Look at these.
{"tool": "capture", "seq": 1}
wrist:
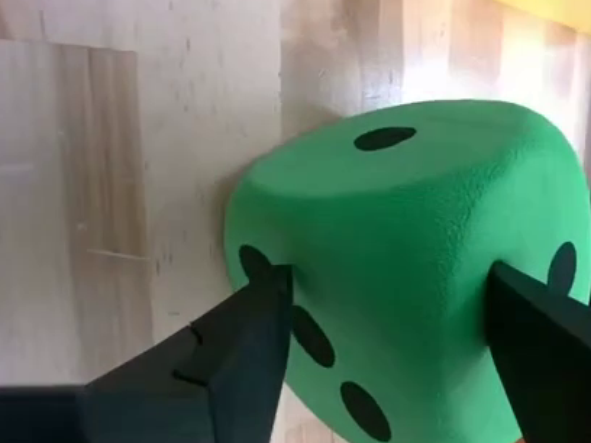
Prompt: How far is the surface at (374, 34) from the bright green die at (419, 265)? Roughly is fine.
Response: approx 8 centimetres

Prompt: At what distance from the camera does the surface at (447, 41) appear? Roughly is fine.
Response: The surface at (447, 41) sits about 16 centimetres away.

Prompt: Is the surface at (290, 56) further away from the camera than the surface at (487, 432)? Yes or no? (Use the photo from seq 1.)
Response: yes

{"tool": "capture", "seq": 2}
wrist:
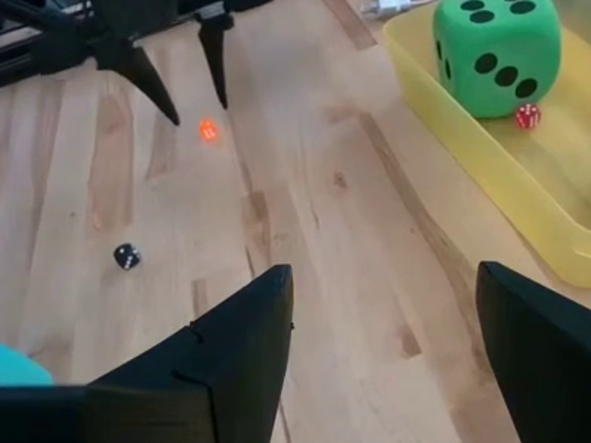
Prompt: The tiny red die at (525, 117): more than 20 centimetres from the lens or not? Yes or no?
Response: yes

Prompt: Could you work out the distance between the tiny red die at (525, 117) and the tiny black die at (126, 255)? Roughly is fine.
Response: Somewhere around 32 centimetres.

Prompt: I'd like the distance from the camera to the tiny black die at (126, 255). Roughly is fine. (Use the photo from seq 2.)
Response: That's 37 centimetres.

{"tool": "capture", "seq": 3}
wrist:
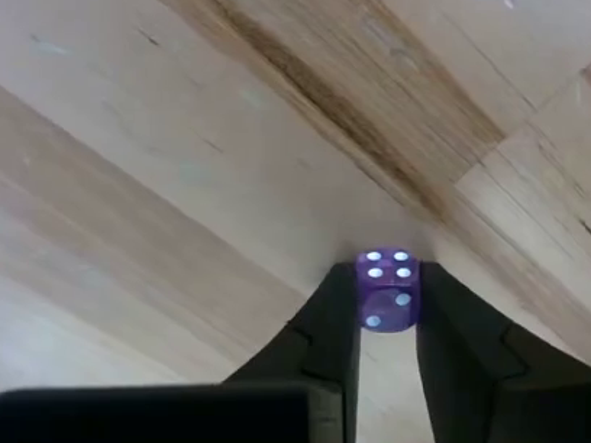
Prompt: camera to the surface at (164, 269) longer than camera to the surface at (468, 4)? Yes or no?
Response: yes

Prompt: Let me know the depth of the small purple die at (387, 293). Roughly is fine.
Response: It's roughly 10 centimetres from the lens.

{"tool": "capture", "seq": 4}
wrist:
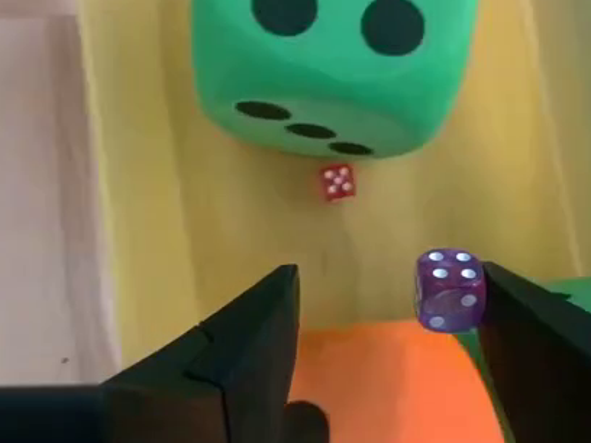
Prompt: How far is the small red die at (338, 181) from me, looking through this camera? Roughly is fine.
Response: Estimated at 20 centimetres.

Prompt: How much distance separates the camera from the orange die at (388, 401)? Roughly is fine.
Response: 11 centimetres.

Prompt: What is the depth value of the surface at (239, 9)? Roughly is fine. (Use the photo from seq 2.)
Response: The camera is 37 centimetres from the surface at (239, 9).

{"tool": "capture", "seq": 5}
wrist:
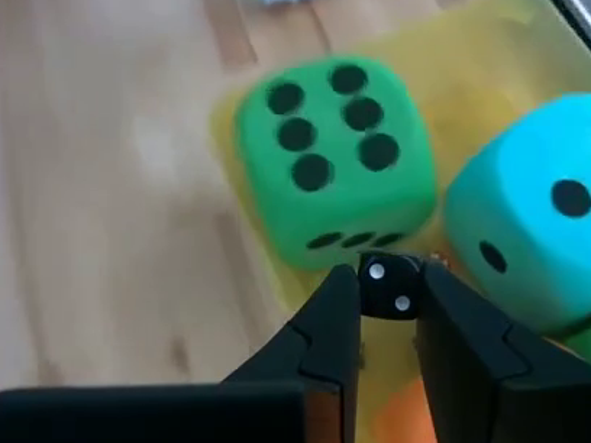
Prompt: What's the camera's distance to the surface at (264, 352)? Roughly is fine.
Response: Somewhere near 7 centimetres.

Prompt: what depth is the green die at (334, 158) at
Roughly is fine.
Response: Approximately 19 centimetres.

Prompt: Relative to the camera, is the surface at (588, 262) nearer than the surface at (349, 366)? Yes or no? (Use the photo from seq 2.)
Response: yes

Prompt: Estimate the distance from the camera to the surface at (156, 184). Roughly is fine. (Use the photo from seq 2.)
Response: It's roughly 43 centimetres from the lens.

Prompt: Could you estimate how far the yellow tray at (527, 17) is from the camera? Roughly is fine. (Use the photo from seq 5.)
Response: Somewhere near 24 centimetres.

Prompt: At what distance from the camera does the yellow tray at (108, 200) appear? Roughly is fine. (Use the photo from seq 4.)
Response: 20 centimetres.

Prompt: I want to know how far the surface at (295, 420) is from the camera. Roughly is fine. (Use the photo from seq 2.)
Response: The surface at (295, 420) sits about 27 centimetres away.

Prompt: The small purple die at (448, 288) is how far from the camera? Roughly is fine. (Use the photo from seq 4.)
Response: That's 9 centimetres.

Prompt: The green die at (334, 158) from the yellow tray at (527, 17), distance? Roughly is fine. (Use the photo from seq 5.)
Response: Close to 15 centimetres.

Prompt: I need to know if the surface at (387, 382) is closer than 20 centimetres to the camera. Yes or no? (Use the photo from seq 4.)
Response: yes

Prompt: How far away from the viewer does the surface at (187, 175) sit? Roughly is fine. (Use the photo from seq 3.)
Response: Close to 10 centimetres.

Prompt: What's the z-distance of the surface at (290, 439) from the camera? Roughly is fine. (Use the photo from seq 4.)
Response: The surface at (290, 439) sits about 11 centimetres away.

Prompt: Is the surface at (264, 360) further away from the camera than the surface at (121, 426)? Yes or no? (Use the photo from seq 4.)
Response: yes

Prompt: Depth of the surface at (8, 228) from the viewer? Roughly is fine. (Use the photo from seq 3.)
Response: The camera is 11 centimetres from the surface at (8, 228).

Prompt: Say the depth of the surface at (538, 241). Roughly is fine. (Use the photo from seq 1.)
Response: Roughly 10 centimetres from the viewpoint.

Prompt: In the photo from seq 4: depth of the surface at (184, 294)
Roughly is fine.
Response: Roughly 20 centimetres.

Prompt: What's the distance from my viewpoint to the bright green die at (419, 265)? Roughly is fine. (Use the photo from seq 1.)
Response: Depth: 9 centimetres.

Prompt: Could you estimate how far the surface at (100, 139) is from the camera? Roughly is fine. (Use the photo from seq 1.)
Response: Roughly 10 centimetres from the viewpoint.

